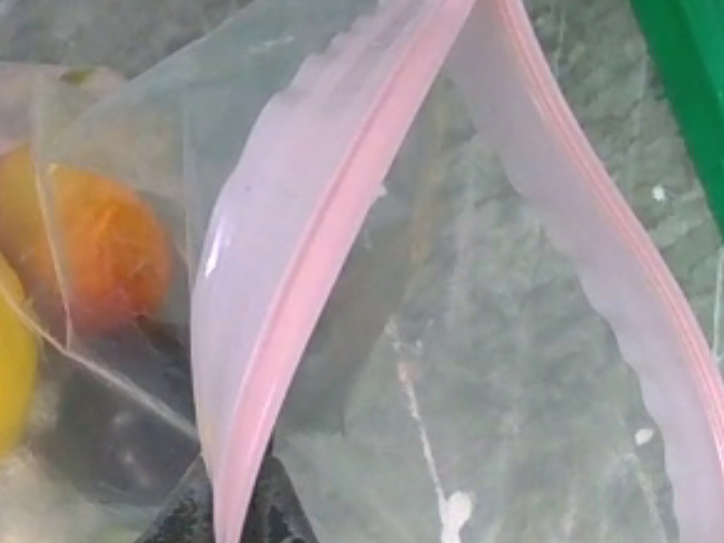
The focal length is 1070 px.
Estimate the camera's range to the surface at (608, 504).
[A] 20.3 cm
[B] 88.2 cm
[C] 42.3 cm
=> [C] 42.3 cm
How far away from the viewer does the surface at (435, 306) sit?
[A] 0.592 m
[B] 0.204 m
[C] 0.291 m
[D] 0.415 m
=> [D] 0.415 m
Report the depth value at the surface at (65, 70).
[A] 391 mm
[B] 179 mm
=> [A] 391 mm
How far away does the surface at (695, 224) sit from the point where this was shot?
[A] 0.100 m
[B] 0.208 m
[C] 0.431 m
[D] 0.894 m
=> [C] 0.431 m
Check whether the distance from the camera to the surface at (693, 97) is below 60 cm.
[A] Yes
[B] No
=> [A] Yes
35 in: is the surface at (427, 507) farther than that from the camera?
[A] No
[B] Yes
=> [A] No
